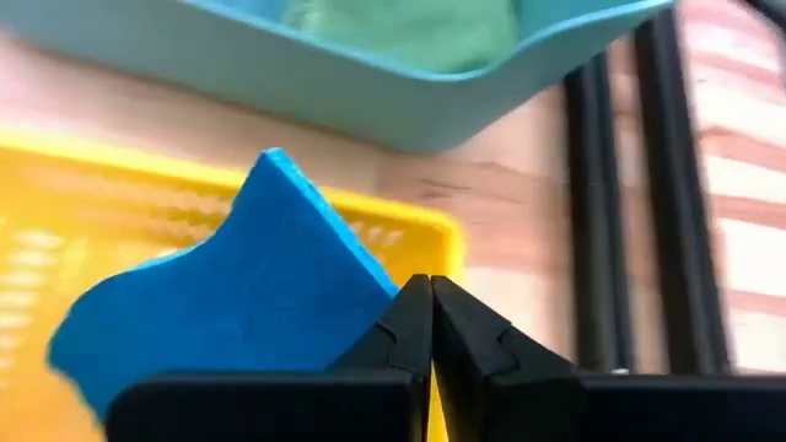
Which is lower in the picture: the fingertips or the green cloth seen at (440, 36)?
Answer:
The fingertips
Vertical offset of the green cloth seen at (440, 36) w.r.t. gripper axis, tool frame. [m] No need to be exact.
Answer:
0.07 up
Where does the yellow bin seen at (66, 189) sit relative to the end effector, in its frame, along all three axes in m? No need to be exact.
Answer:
0.13 to the left, 0.02 up, 0.04 forward
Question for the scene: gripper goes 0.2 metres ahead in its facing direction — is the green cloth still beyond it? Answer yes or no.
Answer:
No
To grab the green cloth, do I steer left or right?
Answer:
right
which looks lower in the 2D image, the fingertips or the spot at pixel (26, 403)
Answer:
The spot at pixel (26, 403)
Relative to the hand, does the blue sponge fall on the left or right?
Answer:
left
